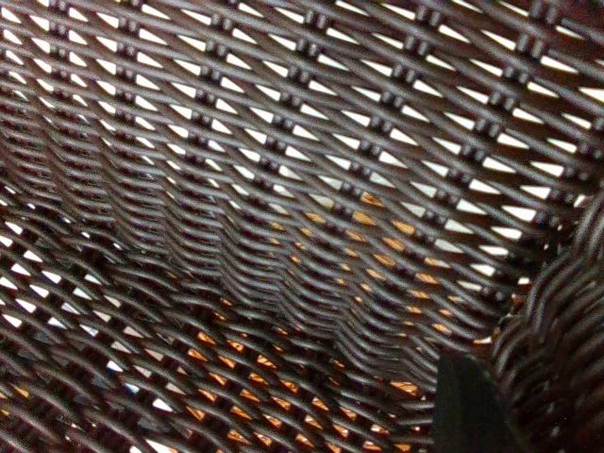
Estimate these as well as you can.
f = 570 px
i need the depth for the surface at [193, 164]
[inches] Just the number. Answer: 6.9
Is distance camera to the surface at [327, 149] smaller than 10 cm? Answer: no
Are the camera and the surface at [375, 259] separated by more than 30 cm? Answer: no
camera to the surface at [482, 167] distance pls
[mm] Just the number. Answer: 143
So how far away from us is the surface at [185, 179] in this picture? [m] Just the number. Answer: 0.180
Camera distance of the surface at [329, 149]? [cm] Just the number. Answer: 15.5
